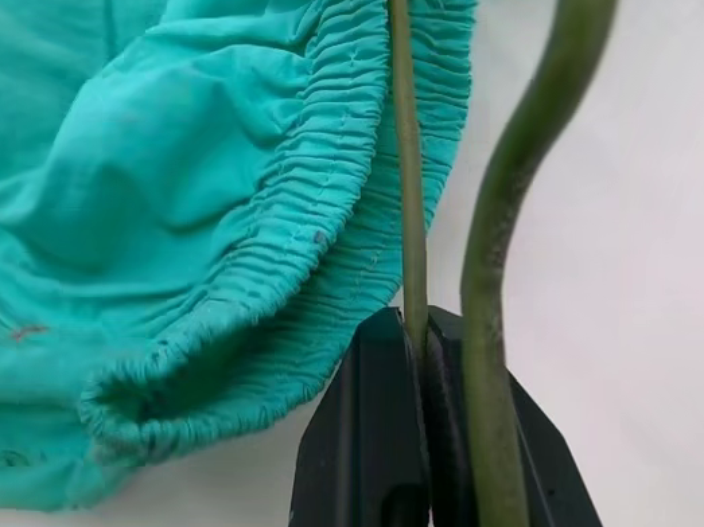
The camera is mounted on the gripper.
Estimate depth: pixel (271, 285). approximately 0.086 meters
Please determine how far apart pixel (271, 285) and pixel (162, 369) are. approximately 0.021 meters
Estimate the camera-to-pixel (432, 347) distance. approximately 0.077 meters
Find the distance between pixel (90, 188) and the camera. approximately 0.097 meters
